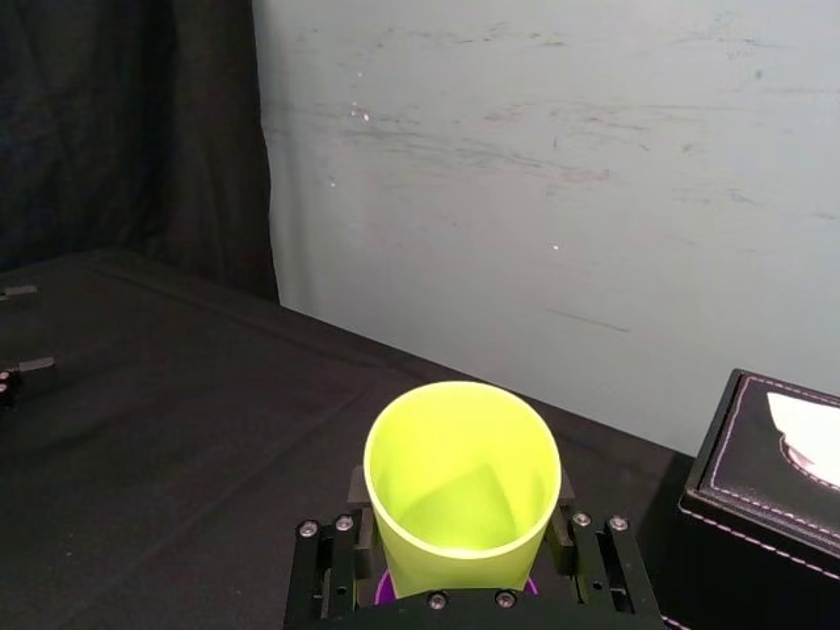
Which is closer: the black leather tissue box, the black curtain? The black leather tissue box.
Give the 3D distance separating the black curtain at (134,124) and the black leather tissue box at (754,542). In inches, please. 33.7 inches.
